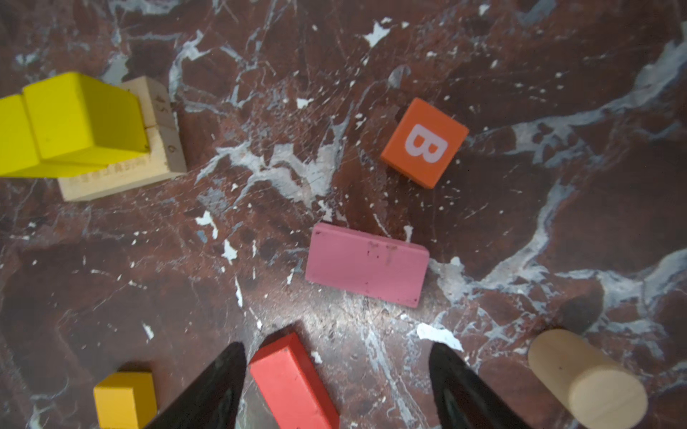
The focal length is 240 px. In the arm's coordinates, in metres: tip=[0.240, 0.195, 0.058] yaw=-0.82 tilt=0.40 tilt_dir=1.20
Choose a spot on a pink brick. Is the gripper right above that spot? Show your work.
Pink brick: at (361, 262)
Where the gripper would land: (347, 296)
Error right in the image ≈ 0.008 m
Error up in the image ≈ 0.024 m
Image right, in the arm's axes = (cos(yaw), sin(yaw)) = (cos(-0.82), sin(-0.82)) = (0.682, -0.731)
Image up, in the arm's axes = (-sin(yaw), cos(yaw)) = (0.731, 0.682)
Move = error right * image right + error up * image up = 0.008 * (0.682, -0.731) + 0.024 * (0.731, 0.682) = (0.023, 0.011) m
Target = tip + move = (0.240, 0.195) + (0.023, 0.011) = (0.263, 0.206) m
Distance to move = sqrt(0.023^2 + 0.011^2) = 0.025 m
Lined up (within 0.02 m)? 0.025 >= 0.02, so no
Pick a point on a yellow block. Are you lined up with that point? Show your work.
Yellow block: at (125, 394)
Where the gripper would land: (347, 296)
Error right in the image ≈ -0.143 m
Error up in the image ≈ -0.066 m
Image right, in the arm's axes = (cos(yaw), sin(yaw)) = (cos(-0.82), sin(-0.82)) = (0.682, -0.731)
Image up, in the arm's axes = (-sin(yaw), cos(yaw)) = (0.731, 0.682)
Move = error right * image right + error up * image up = -0.143 * (0.682, -0.731) + (-0.066) * (0.731, 0.682) = (-0.146, 0.060) m
Target = tip + move = (0.240, 0.195) + (-0.146, 0.060) = (0.094, 0.255) m
Distance to move = sqrt((-0.146)^2 + 0.060^2) = 0.158 m
Lined up (within 0.02 m)? 0.158 >= 0.02, so no
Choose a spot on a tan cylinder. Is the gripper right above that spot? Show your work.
Tan cylinder: at (597, 389)
Where the gripper would land: (347, 296)
Error right in the image ≈ 0.112 m
Error up in the image ≈ -0.021 m
Image right, in the arm's axes = (cos(yaw), sin(yaw)) = (cos(-0.82), sin(-0.82)) = (0.682, -0.731)
Image up, in the arm's axes = (-sin(yaw), cos(yaw)) = (0.731, 0.682)
Move = error right * image right + error up * image up = 0.112 * (0.682, -0.731) + (-0.021) * (0.731, 0.682) = (0.061, -0.096) m
Target = tip + move = (0.240, 0.195) + (0.061, -0.096) = (0.301, 0.099) m
Distance to move = sqrt(0.061^2 + (-0.096)^2) = 0.114 m
Lined up (within 0.02 m)? 0.114 >= 0.02, so no
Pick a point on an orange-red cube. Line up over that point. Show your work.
Orange-red cube: at (428, 137)
Where the gripper would land: (347, 296)
Error right in the image ≈ 0.039 m
Error up in the image ≈ 0.083 m
Image right, in the arm's axes = (cos(yaw), sin(yaw)) = (cos(-0.82), sin(-0.82)) = (0.682, -0.731)
Image up, in the arm's axes = (-sin(yaw), cos(yaw)) = (0.731, 0.682)
Move = error right * image right + error up * image up = 0.039 * (0.682, -0.731) + 0.083 * (0.731, 0.682) = (0.087, 0.028) m
Target = tip + move = (0.240, 0.195) + (0.087, 0.028) = (0.327, 0.223) m
Distance to move = sqrt(0.087^2 + 0.028^2) = 0.091 m
Lined up before moving (within 0.02 m)? 0.091 >= 0.02, so no
